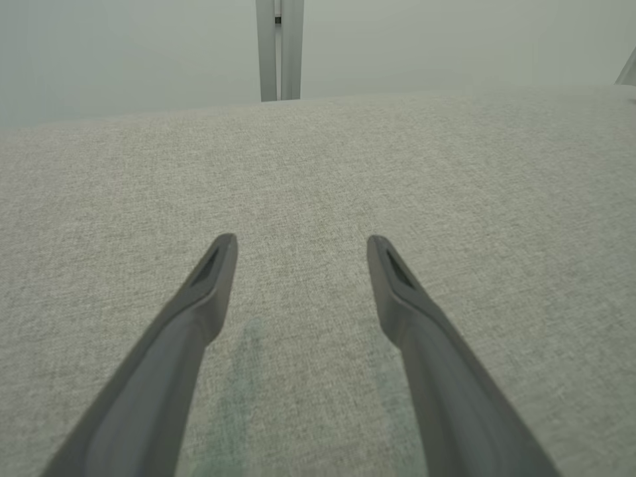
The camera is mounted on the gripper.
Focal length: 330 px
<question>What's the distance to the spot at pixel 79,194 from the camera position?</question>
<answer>17.9 cm</answer>
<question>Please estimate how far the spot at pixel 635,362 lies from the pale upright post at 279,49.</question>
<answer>62.3 cm</answer>
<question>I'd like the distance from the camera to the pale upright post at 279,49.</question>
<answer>57.3 cm</answer>
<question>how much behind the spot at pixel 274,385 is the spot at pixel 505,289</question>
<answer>3.9 cm</answer>
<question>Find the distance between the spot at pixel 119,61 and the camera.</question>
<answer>49.8 cm</answer>
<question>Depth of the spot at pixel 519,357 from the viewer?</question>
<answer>13.0 cm</answer>
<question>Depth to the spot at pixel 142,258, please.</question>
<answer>14.7 cm</answer>
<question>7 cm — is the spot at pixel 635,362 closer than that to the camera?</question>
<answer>no</answer>
